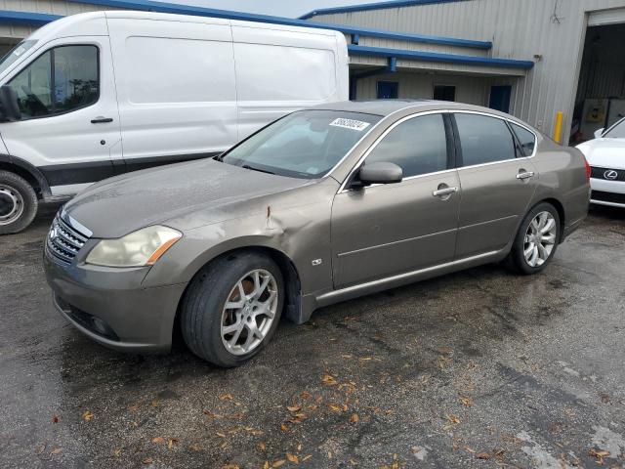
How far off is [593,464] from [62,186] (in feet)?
19.1

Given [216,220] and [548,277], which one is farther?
[548,277]

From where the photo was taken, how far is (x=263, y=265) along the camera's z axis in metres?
3.07

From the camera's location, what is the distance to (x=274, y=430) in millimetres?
2568

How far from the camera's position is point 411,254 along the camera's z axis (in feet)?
12.4

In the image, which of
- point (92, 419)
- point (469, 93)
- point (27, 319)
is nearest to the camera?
point (92, 419)

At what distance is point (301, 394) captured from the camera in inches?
113

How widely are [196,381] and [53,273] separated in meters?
1.05

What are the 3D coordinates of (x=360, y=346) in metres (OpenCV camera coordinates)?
(0.32, 0.75, 3.42)

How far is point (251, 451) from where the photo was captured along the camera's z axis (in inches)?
95.1

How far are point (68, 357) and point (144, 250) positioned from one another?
3.43 feet

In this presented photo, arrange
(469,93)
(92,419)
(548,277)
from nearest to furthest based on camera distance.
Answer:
(92,419)
(548,277)
(469,93)

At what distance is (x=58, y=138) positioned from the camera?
19.3ft

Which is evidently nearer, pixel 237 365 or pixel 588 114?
pixel 237 365

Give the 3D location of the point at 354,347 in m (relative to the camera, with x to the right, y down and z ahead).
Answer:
(0.28, 0.75, 3.41)

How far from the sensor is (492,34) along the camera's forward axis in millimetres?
15992

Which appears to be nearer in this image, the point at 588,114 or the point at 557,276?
the point at 557,276

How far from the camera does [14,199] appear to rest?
5.87 m

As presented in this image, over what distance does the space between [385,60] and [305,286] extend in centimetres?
1023

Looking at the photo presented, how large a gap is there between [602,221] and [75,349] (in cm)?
702

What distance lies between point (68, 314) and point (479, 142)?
10.9 ft

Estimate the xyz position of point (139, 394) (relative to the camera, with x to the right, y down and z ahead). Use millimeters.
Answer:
(-967, 891, 2846)

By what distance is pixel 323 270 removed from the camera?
3.33m
